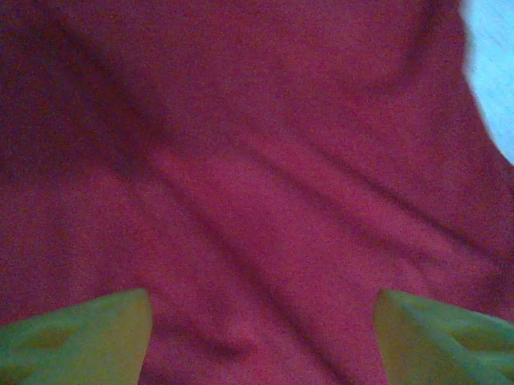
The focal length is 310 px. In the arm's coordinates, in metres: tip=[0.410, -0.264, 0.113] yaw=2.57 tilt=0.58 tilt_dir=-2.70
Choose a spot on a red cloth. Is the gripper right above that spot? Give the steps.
Red cloth: pixel (265, 162)
Going straight down, the gripper lands at: (211, 254)
Gap right in the image: about 0.032 m
Gap up in the image: about 0.053 m
Image right, in the arm's axes = (cos(yaw), sin(yaw)) = (cos(2.57), sin(2.57)) = (-0.841, 0.541)
Image up, in the arm's axes = (-sin(yaw), cos(yaw)) = (-0.541, -0.841)
Move = gap right * image right + gap up * image up = 0.032 * (-0.841, 0.541) + 0.053 * (-0.541, -0.841) = (-0.056, -0.027) m
New position = tip + move = (0.410, -0.264) + (-0.056, -0.027) = (0.354, -0.291) m
Distance to move = sqrt((-0.056)^2 + (-0.027)^2) = 0.062 m
Lined up (within 0.02 m)? 0.062 >= 0.02, so no
